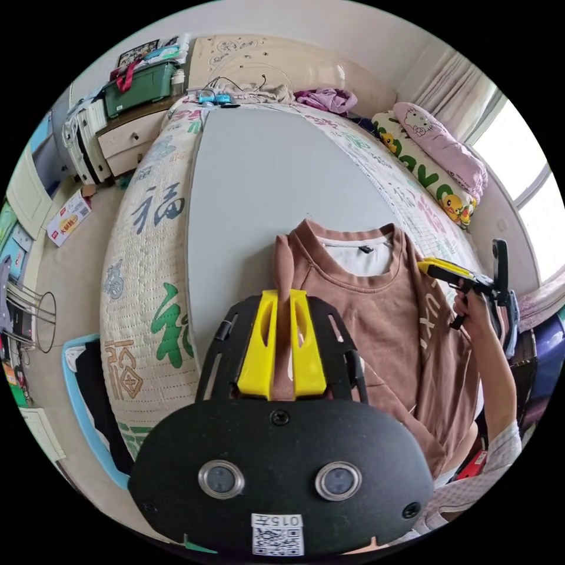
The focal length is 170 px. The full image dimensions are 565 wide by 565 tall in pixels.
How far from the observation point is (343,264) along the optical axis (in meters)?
0.245

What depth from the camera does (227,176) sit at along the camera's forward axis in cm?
26.3

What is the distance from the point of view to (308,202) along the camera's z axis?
284mm

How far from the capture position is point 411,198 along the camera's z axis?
498 millimetres

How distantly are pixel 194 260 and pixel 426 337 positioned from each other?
394mm

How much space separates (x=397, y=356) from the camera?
8.23 inches

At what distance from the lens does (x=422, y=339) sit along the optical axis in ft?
0.749

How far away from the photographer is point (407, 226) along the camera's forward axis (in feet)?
1.229

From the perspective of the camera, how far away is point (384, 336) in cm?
21.4

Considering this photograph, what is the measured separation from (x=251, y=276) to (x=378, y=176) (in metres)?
0.602

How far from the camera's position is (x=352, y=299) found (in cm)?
22.1

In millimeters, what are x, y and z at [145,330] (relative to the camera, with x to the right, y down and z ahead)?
(-180, 55, 164)

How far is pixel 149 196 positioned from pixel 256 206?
0.772ft

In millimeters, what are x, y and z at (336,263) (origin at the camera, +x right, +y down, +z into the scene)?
(73, -35, 224)

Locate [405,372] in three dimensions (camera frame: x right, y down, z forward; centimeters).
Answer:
(19.6, 13.6, 20.3)

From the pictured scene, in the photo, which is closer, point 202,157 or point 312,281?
point 312,281

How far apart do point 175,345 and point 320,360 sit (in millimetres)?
181

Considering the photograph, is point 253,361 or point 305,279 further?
point 305,279

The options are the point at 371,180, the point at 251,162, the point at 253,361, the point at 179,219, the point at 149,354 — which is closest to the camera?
the point at 253,361

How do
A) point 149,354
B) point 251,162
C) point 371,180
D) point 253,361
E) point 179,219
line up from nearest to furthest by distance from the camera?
point 253,361
point 149,354
point 179,219
point 251,162
point 371,180

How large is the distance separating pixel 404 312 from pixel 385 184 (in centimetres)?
48.0

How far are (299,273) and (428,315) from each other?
0.261 metres
